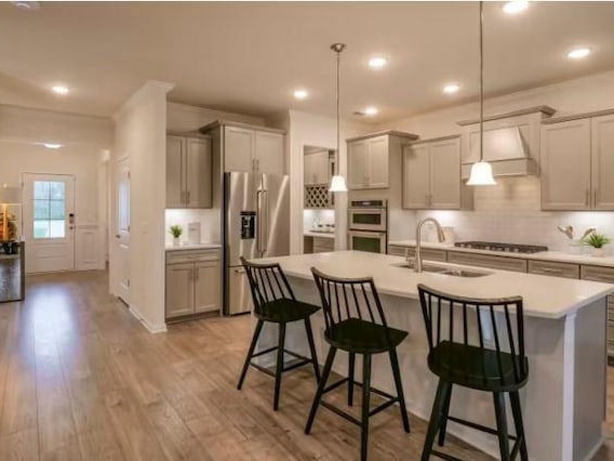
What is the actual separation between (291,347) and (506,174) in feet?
9.64

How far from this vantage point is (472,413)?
91.1 inches

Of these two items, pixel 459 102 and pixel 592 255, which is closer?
pixel 592 255

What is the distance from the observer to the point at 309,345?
10.2 feet

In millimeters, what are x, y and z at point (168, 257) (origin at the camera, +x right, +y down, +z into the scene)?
(-1601, 305, 4631)

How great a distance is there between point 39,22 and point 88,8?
509 mm

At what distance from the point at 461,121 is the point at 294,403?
4.02 metres

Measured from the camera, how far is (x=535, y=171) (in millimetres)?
4294

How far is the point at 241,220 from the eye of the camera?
5040mm

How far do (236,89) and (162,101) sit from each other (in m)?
0.81

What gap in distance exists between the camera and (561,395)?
6.37 feet

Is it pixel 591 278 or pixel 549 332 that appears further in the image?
pixel 591 278

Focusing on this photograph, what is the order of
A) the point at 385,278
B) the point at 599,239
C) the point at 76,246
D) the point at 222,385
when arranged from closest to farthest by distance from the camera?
the point at 385,278, the point at 222,385, the point at 599,239, the point at 76,246

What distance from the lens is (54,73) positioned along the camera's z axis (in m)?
4.00

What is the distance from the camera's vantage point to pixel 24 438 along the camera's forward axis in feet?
7.76

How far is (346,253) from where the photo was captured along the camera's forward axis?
389cm

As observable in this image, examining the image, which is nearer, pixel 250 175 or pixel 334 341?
pixel 334 341

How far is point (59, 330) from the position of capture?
4.47 meters

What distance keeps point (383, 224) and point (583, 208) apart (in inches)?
89.8

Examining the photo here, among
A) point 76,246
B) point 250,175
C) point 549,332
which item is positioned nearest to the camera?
point 549,332

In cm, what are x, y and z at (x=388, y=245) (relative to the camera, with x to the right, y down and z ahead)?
(109, 20, 542)

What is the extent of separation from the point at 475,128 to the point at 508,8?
214 centimetres

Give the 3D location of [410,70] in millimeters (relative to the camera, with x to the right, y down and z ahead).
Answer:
(1016, -1571, 3981)
